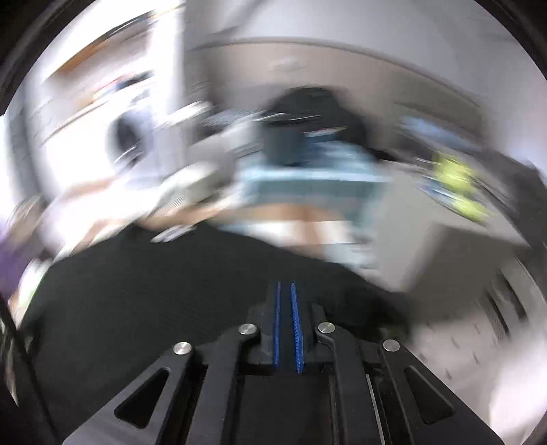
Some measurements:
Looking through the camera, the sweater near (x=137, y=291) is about 0.261 meters away.
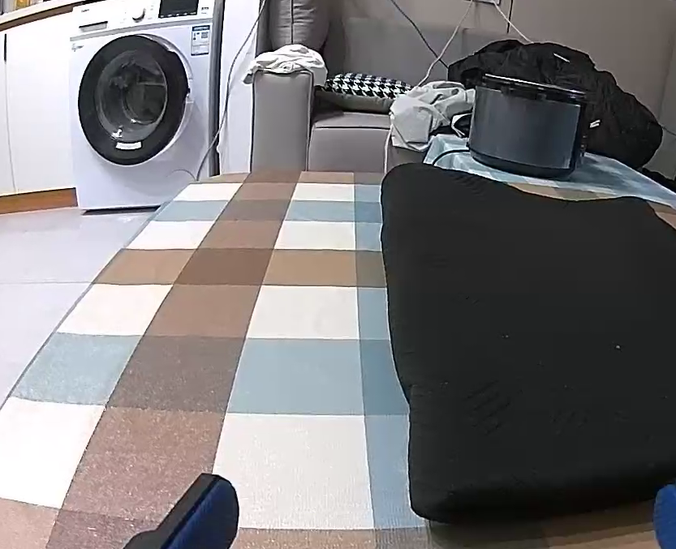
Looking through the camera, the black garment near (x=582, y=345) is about 0.281 meters away.
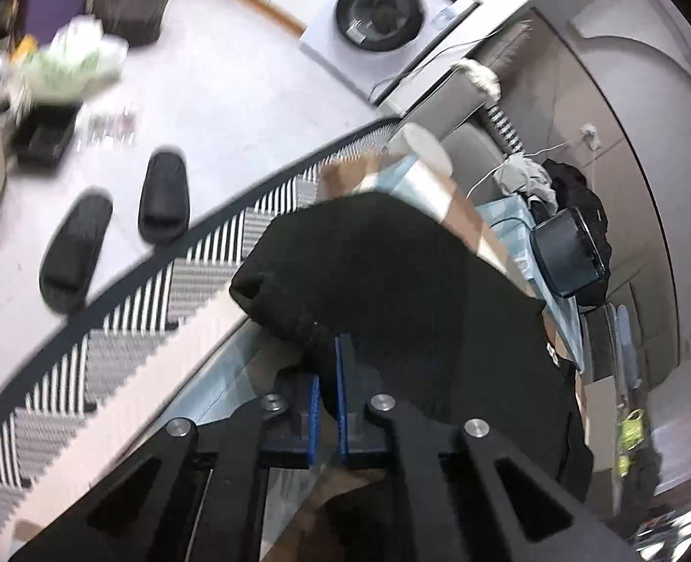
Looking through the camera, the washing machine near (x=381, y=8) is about 1.327 meters away.
